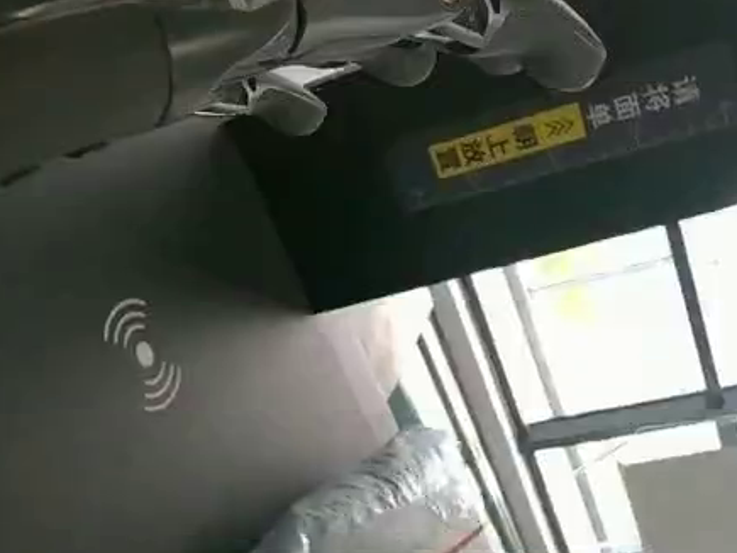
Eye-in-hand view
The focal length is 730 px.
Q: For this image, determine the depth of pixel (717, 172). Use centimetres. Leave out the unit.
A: 44.2
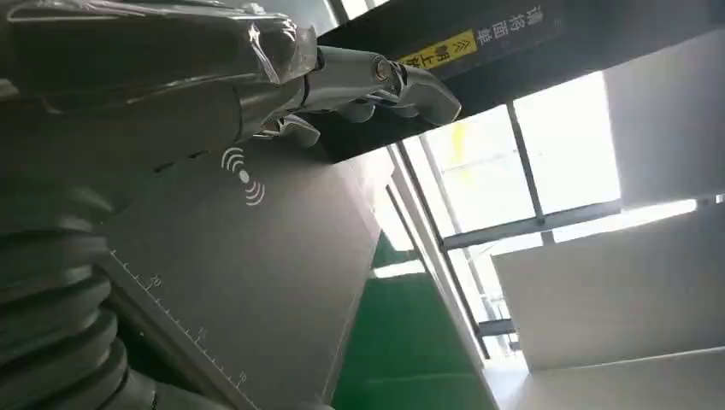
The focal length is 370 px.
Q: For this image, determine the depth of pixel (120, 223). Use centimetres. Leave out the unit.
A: 24.4
